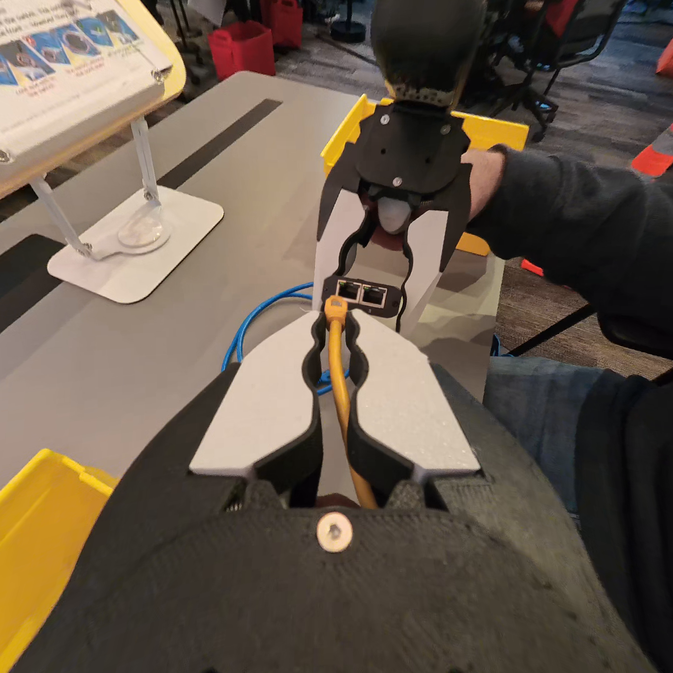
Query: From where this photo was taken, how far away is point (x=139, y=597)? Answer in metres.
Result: Estimated at 0.042 metres.
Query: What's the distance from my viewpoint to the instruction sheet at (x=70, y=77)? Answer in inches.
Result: About 11.1 inches from the camera.
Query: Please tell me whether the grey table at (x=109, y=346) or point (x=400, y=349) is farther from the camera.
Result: The grey table at (x=109, y=346), by depth.
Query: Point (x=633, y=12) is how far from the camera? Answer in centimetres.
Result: The depth is 376.6 centimetres.
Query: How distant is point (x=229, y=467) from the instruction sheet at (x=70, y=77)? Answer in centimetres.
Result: Somewhere around 43.7 centimetres.
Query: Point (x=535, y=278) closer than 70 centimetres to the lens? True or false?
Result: False
